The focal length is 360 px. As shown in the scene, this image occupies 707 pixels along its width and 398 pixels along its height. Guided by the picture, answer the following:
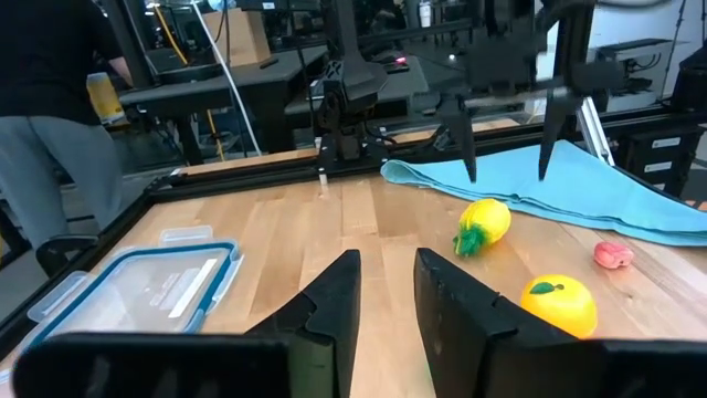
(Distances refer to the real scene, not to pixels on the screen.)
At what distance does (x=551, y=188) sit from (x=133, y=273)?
54.4cm

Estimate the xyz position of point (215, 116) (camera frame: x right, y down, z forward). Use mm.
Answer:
(-908, -553, 2296)

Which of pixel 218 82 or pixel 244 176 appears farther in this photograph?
pixel 218 82

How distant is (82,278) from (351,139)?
1.367 feet

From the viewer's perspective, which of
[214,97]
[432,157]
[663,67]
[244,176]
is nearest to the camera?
[432,157]

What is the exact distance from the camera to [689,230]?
0.353 metres

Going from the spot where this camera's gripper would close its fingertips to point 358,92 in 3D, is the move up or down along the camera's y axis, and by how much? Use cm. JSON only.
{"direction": "up", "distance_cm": 18.7}

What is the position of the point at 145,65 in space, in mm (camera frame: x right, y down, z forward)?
(-563, -364, 943)

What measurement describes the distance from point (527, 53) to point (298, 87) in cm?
73.6

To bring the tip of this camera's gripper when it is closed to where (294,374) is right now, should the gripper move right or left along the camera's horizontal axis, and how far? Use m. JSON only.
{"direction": "left", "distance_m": 0.016}

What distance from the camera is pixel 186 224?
1.773 feet

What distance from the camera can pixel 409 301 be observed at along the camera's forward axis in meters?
0.340

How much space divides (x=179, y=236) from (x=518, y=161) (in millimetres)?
507

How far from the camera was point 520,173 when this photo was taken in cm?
51.8

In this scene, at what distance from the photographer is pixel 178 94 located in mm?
897

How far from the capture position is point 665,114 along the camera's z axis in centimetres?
61.5

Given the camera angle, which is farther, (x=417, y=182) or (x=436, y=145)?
(x=436, y=145)

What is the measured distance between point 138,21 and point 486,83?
99.7cm

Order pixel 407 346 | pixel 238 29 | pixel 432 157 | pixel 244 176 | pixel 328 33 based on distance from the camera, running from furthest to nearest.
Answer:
pixel 238 29
pixel 244 176
pixel 432 157
pixel 328 33
pixel 407 346

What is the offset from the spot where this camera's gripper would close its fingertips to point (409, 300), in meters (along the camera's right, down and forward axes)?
(0.040, 0.074, 0.232)

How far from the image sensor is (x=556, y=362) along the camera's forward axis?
4.2 cm

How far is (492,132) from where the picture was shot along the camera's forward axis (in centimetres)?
64.6

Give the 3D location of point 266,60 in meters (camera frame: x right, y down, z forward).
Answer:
(-0.283, -0.447, 1.121)

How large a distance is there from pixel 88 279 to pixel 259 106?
0.564 meters

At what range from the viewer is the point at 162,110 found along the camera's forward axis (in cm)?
93.5

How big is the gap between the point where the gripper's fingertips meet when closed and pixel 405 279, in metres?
0.268
